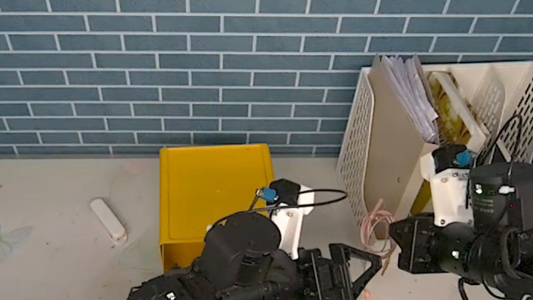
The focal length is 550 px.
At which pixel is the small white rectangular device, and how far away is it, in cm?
(112, 224), 108.3 cm
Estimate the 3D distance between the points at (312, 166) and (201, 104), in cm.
27.9
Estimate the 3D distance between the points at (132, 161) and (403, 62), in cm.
60.2
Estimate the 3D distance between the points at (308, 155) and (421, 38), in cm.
35.5
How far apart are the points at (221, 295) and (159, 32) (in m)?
0.659
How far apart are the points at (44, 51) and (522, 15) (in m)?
0.893
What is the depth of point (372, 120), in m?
0.976
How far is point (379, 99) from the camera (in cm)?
96.4
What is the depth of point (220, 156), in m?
0.928
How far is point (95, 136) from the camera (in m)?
1.233
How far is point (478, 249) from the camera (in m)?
0.564
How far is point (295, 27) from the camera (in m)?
1.026
